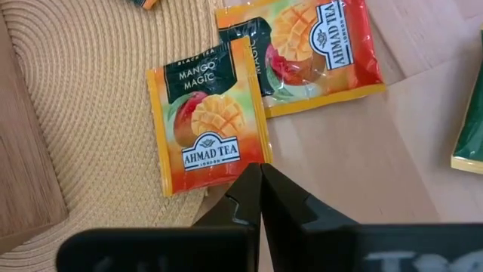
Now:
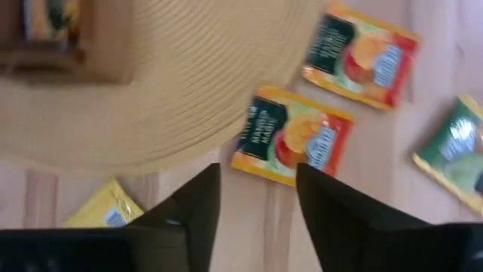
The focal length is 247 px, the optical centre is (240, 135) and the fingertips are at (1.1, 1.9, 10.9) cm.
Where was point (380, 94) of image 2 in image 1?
[348, 78]
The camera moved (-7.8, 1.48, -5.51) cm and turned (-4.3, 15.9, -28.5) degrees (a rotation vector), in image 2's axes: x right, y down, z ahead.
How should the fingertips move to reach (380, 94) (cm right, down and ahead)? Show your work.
Match in image 1: (348, 78)
Lens distortion: small
Without the rotation = (348, 78) rotated by (4.3, -15.9, 28.5) degrees = (294, 103)
Parallax in x = 294 - 380 = -86 px
Pixels from centre = 294 - 240 = 54 px
Depth = (focal length * move right - pixels from centre * move ahead) / parallax = (247 * (-7.8) - 54 * (-5.51)) / (-86) = (-1926.6 - (-297.54)) / (-86) = -1629.06 / (-86) = 18.9 cm
Right of the camera = (x - centre x) * depth / focal length = (380 - 240) * 18.9 / 247 = 10.7 cm
Down from the camera = (y - centre y) * depth / focal length = (94 - 135) * 18.9 / 247 = -3.1 cm
From the fingertips = (right, down, depth) - fingertips = (10.7, -3.1, 18.9) - (1.1, 1.9, 10.9) = (9.6, -5.0, 8.0) cm
Between the fingers? no
